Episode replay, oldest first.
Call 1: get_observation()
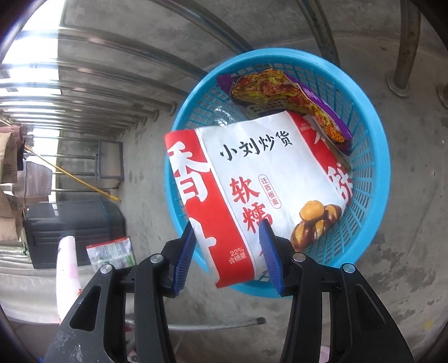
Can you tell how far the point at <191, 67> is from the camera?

approximately 36.7 cm

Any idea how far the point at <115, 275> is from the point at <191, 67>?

approximately 46.4 cm

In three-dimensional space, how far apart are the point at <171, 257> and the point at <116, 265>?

approximately 116.9 cm

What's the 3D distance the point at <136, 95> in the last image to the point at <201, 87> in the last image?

approximately 47.6 cm

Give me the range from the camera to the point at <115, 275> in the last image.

approximately 5.9 cm

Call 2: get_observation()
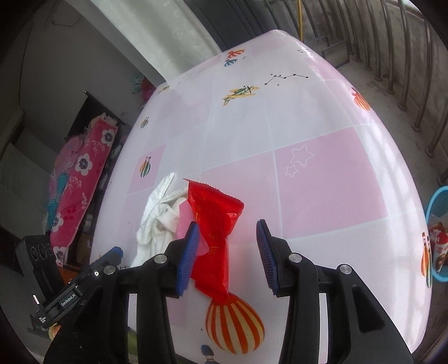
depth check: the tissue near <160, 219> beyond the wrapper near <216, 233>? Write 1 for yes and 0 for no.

1

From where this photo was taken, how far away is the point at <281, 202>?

approximately 14.9 cm

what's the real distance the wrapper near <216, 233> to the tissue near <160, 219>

approximately 6.9 cm

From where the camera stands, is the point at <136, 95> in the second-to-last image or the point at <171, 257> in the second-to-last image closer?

the point at <171, 257> in the second-to-last image

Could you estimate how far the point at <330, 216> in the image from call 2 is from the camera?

approximately 12.0 cm

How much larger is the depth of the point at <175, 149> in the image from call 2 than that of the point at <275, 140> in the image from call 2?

approximately 9.6 cm

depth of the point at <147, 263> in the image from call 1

approximately 6.9 cm

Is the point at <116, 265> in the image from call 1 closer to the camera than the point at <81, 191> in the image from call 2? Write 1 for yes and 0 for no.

1

